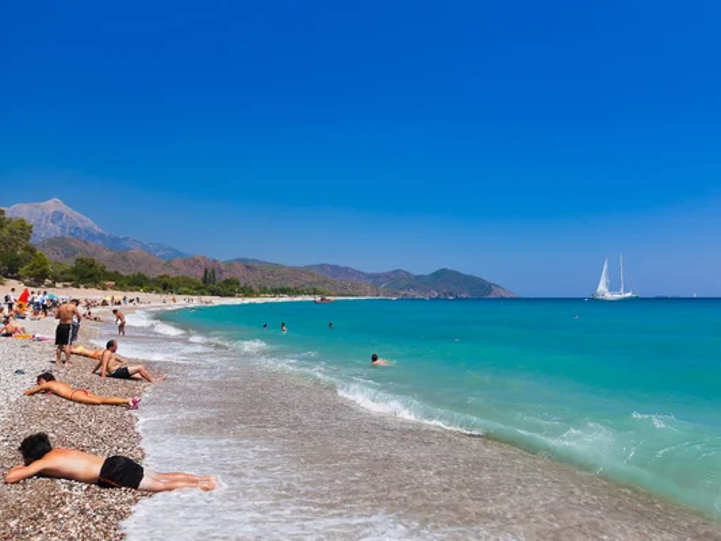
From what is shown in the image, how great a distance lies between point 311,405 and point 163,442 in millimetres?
4987

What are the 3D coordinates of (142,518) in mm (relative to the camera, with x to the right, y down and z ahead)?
(-2610, 2984, 6025)

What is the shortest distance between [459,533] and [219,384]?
1158 cm

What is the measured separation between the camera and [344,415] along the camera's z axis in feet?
41.1

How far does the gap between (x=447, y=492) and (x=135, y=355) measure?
20.1 m

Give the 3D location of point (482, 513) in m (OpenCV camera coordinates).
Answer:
(1.67, 3.33, 6.74)

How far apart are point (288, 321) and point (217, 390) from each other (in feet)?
176

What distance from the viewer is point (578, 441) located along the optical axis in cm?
1071

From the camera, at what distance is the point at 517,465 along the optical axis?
897cm

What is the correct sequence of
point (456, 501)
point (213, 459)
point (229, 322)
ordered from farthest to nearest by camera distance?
point (229, 322)
point (213, 459)
point (456, 501)

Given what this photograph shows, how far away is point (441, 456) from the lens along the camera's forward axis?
30.6 feet

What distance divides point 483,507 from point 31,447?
6260 mm

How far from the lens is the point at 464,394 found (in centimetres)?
1615

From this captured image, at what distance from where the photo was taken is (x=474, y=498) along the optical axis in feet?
23.8

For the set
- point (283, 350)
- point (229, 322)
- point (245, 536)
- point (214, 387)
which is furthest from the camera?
point (229, 322)

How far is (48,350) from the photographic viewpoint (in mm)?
20214

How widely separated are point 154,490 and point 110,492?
1.85 feet

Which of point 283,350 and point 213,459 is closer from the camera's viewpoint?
point 213,459

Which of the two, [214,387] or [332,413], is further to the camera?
[214,387]

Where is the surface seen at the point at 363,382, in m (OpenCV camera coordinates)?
(0.11, 4.09, 18.09)

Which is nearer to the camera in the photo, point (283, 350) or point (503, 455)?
point (503, 455)

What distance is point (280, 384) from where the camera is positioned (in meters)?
16.7

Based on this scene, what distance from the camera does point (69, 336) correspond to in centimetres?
1688
